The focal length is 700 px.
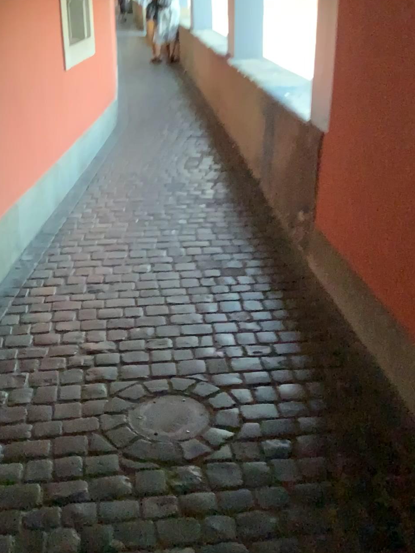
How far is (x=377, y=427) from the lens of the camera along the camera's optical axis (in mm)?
2188

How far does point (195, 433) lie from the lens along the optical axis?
2.16 m

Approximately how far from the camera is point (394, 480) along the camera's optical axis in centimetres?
198

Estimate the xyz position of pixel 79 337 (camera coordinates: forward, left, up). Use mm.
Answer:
(2703, 493, -236)

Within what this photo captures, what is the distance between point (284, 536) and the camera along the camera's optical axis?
5.88 ft

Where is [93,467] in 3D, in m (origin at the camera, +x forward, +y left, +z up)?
(2.01, 0.33, -0.54)

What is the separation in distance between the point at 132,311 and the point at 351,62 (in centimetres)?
132

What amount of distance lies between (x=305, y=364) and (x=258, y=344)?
21 cm

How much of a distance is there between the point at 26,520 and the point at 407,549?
95 cm

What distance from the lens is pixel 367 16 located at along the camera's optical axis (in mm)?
2495

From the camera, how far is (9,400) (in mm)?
2313

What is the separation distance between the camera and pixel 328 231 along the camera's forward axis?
10.2ft

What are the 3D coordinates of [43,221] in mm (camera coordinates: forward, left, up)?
(3871, 916, 304)

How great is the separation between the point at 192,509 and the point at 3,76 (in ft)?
7.20

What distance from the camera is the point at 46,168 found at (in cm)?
400

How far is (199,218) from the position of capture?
395 centimetres

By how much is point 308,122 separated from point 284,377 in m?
1.74

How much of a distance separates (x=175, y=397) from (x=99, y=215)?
190cm
